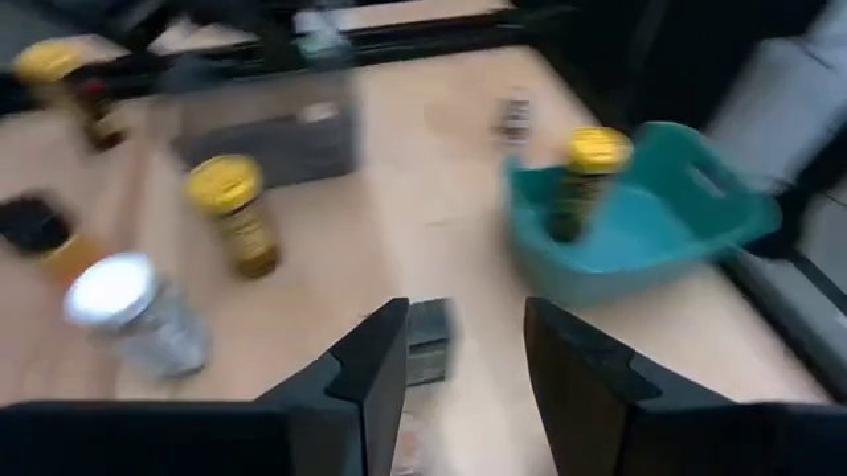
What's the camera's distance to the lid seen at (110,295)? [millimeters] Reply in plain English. Approximately 259 mm.
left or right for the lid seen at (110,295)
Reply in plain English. Left.
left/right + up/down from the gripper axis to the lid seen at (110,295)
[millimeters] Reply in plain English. Go 203 mm left and 67 mm down.
